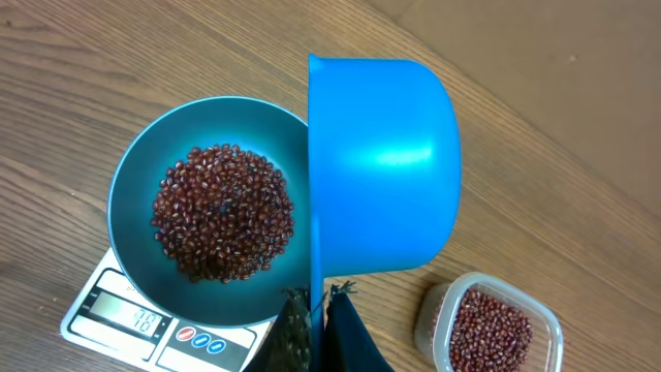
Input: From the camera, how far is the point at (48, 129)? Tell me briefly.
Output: The camera is 29.0 centimeters from the point at (48, 129).
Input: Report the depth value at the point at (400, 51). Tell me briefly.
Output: 44.6 centimeters.
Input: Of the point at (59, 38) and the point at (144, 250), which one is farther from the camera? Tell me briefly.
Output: The point at (59, 38), it's more distant.
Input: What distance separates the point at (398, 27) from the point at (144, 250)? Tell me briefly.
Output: 40.6 centimeters or so.
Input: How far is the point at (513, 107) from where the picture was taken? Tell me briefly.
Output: The camera is 50.3 centimeters from the point at (513, 107).
